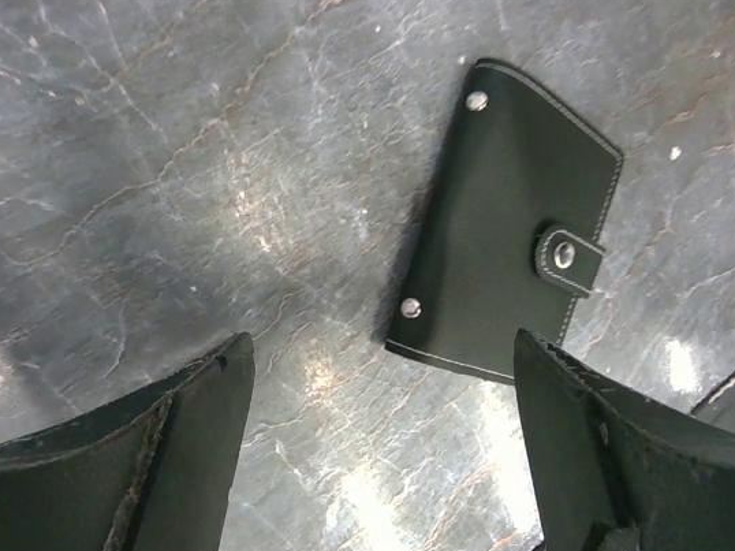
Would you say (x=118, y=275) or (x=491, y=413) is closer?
(x=118, y=275)

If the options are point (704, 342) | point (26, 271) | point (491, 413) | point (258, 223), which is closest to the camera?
point (26, 271)

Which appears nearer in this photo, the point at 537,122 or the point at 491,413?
the point at 537,122

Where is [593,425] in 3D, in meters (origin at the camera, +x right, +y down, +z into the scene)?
(0.039, 0.026, 0.091)

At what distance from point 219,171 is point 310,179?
0.091ft

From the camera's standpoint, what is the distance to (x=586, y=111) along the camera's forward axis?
21.8 centimetres

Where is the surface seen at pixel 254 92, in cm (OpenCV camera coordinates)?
(-3.2, -5.2, 15.2)

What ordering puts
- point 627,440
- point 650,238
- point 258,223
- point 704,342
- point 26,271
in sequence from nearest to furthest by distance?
1. point 627,440
2. point 26,271
3. point 258,223
4. point 650,238
5. point 704,342

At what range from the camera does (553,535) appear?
0.112 metres

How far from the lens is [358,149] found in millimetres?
170

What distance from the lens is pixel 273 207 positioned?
16.0 centimetres

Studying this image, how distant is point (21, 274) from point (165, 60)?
64mm

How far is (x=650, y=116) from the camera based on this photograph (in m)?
0.240

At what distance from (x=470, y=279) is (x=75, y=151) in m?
0.123

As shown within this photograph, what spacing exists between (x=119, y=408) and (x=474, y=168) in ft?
0.431

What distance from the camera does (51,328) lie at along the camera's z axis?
0.450ft

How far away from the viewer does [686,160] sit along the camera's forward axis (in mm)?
259

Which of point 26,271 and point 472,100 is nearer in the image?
point 26,271

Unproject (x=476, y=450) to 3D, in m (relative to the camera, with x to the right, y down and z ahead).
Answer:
(0.045, 0.072, 0.219)

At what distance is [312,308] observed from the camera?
172 mm

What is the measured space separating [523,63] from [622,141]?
0.067 meters

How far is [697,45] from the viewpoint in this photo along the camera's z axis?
0.248m
